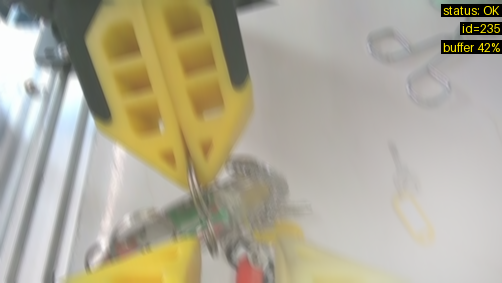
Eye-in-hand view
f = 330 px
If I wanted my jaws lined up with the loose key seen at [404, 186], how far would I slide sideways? 158 millimeters to the right.
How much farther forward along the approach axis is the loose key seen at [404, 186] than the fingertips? 186 millimeters.
